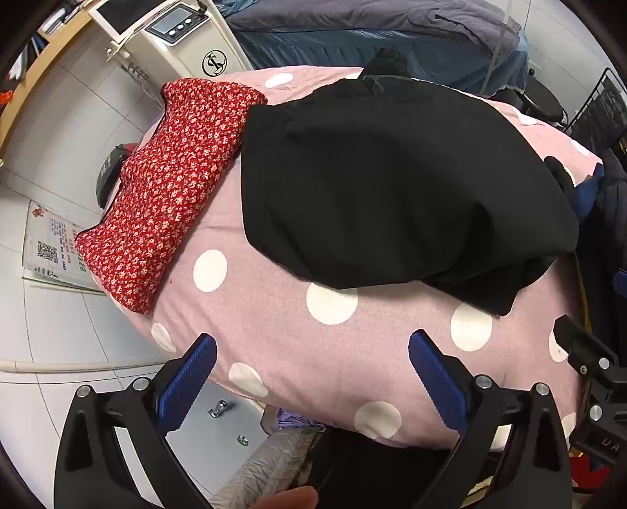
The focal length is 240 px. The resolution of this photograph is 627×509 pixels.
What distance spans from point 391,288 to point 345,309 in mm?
71

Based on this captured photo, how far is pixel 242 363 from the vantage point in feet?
1.125

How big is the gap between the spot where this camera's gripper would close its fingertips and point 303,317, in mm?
216

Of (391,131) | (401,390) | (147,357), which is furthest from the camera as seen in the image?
(147,357)

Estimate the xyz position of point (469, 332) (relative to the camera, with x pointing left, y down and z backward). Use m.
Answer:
(-0.225, 0.100, -0.285)

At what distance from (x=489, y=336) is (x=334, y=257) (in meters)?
0.263

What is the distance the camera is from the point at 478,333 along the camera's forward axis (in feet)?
0.919

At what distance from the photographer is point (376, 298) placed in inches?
12.82

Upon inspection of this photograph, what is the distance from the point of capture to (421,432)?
263mm

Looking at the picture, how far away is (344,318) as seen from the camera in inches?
12.94

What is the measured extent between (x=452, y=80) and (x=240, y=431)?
1622 mm

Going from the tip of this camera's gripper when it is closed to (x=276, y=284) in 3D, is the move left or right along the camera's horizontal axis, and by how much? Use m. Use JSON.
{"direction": "left", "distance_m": 0.054}

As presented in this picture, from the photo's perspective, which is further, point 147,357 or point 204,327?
point 147,357

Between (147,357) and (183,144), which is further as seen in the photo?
(147,357)

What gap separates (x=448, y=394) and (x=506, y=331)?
320 mm

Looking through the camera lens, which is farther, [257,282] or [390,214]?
[257,282]

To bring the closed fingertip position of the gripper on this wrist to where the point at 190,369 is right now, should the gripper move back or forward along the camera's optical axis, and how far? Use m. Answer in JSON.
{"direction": "back", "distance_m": 0.048}

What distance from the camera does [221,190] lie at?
0.424m

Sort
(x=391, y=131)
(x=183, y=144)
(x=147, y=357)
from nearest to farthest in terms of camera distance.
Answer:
1. (x=391, y=131)
2. (x=183, y=144)
3. (x=147, y=357)

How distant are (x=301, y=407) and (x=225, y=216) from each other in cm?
34.3

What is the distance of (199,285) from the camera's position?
1.274 feet

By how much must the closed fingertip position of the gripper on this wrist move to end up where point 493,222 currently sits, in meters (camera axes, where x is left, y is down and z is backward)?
(-0.158, -0.070, -0.036)

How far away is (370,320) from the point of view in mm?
321

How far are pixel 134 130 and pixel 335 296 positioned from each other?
1.569 metres

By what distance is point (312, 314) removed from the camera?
13.32 inches

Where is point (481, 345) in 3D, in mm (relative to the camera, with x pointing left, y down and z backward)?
(-246, 121, -274)

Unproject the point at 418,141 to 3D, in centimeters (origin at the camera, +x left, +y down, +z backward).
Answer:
(-10.5, -12.0, -20.2)
